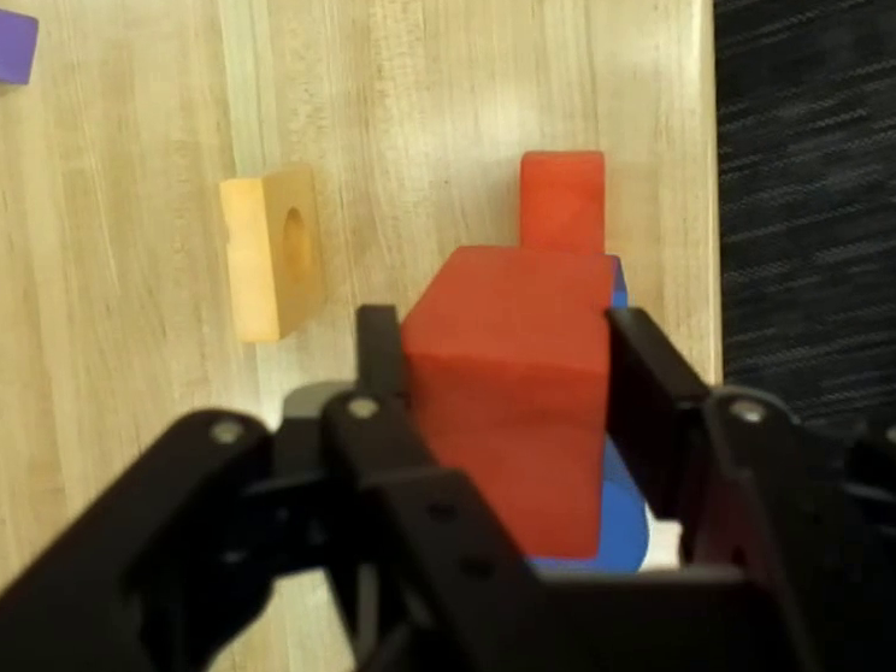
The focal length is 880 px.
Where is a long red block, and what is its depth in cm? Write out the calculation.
Location: (561, 199)
Opposite edges: (519, 202), (605, 202)
Size in pixels = 605 - 519 = 86 px
True size ≈ 3.7 cm
Distance = focal length · true size / size in pixels = 880 · 3.7 / 86 = 37.9 cm
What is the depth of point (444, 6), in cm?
42.6
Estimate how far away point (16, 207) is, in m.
0.51
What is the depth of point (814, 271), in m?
1.33
